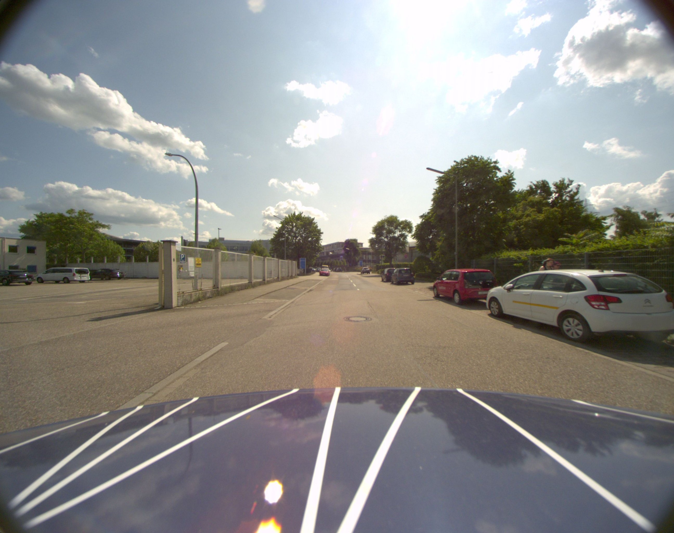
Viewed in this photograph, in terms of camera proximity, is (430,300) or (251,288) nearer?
(430,300)

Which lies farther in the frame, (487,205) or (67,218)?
(67,218)

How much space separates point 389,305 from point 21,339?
10.9 meters

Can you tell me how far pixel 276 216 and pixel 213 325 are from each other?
26434 mm

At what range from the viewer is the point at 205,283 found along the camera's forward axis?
1105 centimetres

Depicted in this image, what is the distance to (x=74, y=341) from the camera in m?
5.45

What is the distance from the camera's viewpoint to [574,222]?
19.9 meters

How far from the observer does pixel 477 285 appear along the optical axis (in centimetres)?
930

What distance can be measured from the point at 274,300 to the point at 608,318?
11.5 meters

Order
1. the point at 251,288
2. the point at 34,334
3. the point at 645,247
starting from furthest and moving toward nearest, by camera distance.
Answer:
the point at 251,288 → the point at 645,247 → the point at 34,334

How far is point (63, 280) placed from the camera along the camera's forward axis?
28761 millimetres

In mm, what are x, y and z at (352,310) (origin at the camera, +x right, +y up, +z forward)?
(550, -1628, 9316)

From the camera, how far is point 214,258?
11.9m

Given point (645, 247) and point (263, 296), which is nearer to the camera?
point (645, 247)

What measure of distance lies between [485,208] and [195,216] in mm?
22641

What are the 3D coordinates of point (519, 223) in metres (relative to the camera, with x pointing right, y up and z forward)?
(18.54, 4.61, 24.16)

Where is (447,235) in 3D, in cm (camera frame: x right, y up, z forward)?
(1051, 321, 2288)

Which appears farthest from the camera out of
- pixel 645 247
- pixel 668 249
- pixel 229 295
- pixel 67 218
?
pixel 67 218

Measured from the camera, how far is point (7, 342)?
5.45 m

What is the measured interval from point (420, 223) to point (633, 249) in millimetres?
23341

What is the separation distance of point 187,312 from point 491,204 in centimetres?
2443

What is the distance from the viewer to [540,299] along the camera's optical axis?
227 inches

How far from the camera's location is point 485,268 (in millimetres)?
14856
